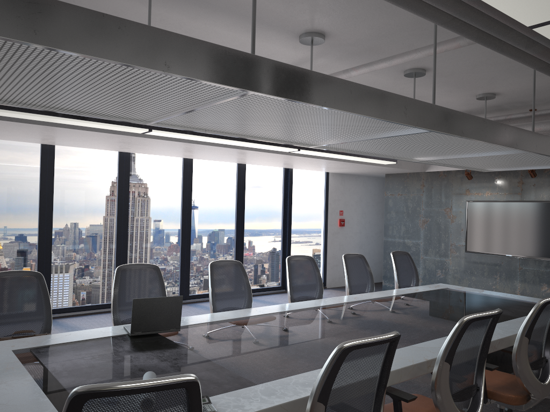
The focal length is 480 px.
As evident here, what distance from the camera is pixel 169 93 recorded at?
8.58 feet

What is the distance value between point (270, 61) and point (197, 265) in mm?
6481

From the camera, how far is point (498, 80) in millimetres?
5824

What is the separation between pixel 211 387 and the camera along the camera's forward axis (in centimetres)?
249

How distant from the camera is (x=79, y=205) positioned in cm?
731

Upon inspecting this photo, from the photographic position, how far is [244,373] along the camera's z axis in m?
2.72

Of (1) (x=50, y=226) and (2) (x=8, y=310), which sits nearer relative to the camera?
(2) (x=8, y=310)

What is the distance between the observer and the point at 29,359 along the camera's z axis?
2.87 metres

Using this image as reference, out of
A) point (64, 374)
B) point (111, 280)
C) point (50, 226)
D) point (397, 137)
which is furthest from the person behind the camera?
point (111, 280)

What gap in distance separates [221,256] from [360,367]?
687 centimetres

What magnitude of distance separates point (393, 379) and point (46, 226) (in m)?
5.87

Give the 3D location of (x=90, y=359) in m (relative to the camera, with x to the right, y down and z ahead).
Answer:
(-1.12, 0.93, 2.89)

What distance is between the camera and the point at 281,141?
4.30m

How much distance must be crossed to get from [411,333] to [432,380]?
112 centimetres

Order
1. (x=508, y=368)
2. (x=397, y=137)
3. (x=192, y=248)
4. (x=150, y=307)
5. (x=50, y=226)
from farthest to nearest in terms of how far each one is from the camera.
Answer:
(x=192, y=248)
(x=50, y=226)
(x=508, y=368)
(x=397, y=137)
(x=150, y=307)

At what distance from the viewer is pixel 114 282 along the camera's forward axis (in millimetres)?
4145

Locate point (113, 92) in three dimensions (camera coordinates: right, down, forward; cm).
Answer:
(-89, -63, 263)

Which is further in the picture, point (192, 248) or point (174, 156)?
point (192, 248)

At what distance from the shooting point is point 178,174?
8336 mm

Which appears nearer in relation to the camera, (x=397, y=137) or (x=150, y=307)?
(x=150, y=307)

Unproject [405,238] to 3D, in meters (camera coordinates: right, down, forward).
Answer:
(2.71, 0.69, 9.90)

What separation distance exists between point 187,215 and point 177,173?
76 cm

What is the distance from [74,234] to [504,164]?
20.0ft
